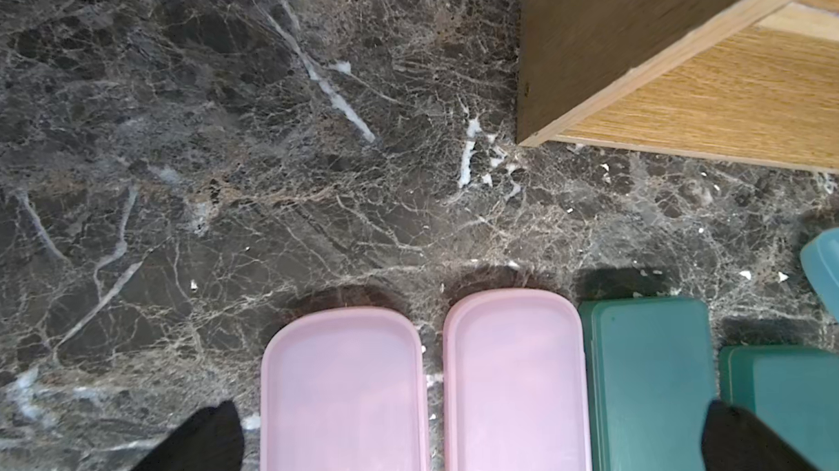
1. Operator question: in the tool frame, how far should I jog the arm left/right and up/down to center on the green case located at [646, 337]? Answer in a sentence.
To center the green case located at [646, 337] on the tool axis, the gripper moves 8.9 cm to the right and 10.1 cm down.
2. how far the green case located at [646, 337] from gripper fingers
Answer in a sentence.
Distance from the claw tips to the green case located at [646, 337] is estimated at 18.1 cm.
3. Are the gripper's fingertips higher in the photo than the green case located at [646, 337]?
No.
